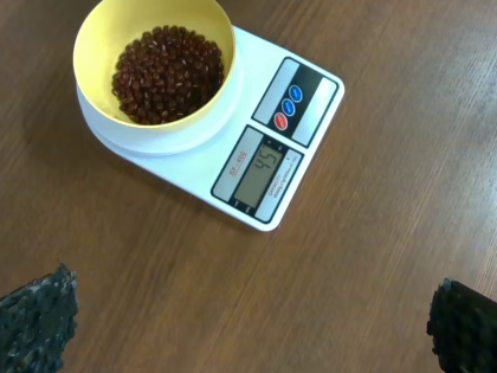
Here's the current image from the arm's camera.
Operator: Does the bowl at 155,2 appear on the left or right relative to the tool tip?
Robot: left
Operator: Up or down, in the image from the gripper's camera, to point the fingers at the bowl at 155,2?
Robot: up
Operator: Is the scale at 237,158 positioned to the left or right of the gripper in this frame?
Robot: left
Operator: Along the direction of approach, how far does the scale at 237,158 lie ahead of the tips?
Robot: approximately 22.2 cm
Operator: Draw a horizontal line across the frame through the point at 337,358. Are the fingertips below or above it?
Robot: above
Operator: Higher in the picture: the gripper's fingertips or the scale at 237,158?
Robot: the scale at 237,158
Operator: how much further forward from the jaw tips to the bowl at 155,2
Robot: approximately 26.4 cm
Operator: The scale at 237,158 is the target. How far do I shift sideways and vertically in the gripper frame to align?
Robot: left: 1.9 cm; down: 6.7 cm
